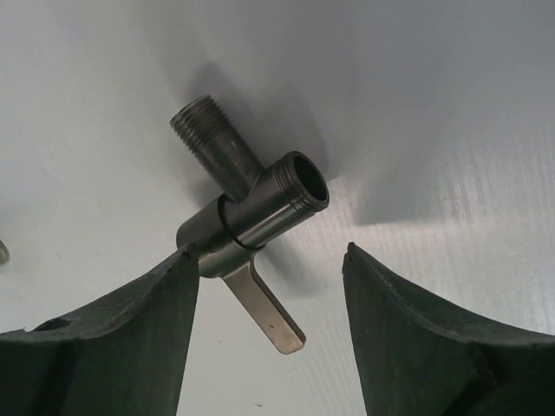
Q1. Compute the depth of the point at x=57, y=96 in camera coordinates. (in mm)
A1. approx. 174 mm

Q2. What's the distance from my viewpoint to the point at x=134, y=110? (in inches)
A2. approx. 6.5 in

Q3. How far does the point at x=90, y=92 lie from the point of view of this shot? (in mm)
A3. approx. 168 mm

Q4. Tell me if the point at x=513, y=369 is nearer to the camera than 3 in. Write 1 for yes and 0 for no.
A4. 1

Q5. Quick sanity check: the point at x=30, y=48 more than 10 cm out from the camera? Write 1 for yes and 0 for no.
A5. 1

